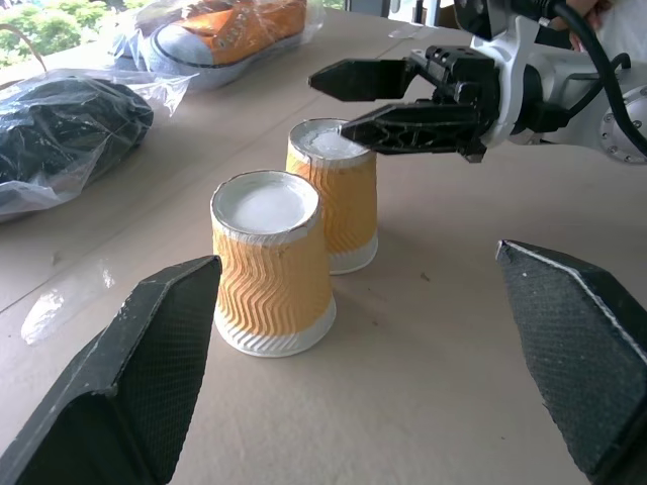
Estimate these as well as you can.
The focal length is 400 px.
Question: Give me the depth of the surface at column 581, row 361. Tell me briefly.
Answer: 0.067 metres, roughly.

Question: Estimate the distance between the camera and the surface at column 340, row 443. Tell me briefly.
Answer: 0.189 metres, roughly.

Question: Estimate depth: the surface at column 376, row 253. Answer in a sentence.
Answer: The surface at column 376, row 253 sits about 0.285 metres away.

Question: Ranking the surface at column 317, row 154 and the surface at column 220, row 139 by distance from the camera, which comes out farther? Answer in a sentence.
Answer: The surface at column 220, row 139 is more distant.

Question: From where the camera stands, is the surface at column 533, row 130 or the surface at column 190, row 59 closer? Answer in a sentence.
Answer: That would be the surface at column 533, row 130.

